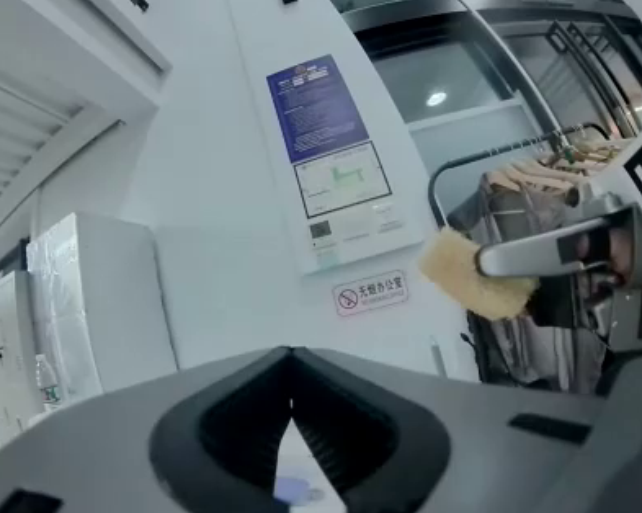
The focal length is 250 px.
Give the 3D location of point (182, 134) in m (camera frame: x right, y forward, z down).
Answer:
(-0.639, 0.946, -0.567)

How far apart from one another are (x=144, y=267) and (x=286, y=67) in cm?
104.3

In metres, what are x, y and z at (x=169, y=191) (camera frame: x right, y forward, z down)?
(-0.667, 0.932, -0.279)

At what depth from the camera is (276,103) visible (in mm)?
876

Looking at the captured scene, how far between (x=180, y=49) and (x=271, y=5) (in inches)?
23.61

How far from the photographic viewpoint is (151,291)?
0.83m

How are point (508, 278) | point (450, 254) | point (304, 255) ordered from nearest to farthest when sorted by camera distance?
point (508, 278) → point (450, 254) → point (304, 255)

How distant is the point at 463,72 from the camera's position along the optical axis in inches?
48.44

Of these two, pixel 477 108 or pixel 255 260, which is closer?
pixel 255 260

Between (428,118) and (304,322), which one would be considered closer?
(304,322)

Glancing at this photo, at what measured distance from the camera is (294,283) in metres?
0.86

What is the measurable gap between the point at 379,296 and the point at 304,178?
481mm

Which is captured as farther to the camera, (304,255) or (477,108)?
(477,108)

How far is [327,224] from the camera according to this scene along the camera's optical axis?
32.41 inches

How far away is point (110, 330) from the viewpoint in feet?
1.96

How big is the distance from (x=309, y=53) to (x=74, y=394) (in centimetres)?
160.4

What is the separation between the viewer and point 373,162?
81.9 centimetres

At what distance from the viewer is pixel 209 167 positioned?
915 mm

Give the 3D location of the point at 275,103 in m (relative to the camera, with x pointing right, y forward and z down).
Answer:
(-0.172, 0.877, -0.623)

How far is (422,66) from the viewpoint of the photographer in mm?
1264

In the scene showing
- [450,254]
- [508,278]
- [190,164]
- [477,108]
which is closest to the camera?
[508,278]

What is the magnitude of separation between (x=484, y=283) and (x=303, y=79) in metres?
1.04

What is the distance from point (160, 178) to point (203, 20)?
3.623 ft
